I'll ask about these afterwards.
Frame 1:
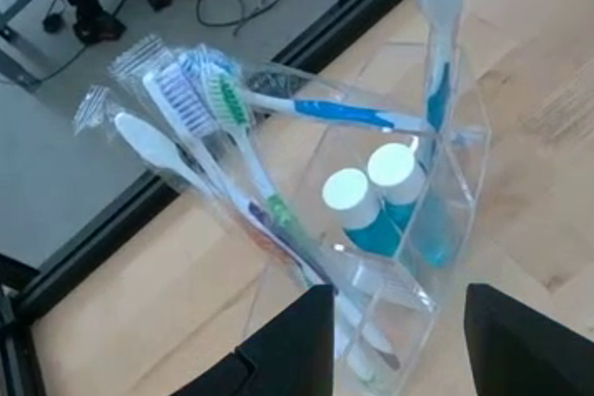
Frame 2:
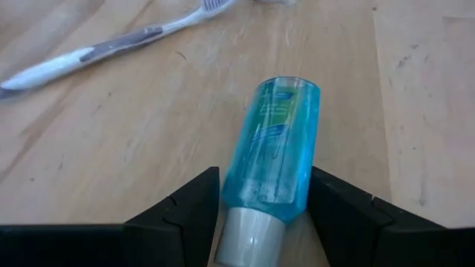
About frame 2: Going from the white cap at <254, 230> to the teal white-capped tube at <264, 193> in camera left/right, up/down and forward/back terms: 4 mm right, 12 mm up and 5 mm forward.
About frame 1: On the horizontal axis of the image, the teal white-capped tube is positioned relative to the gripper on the left.
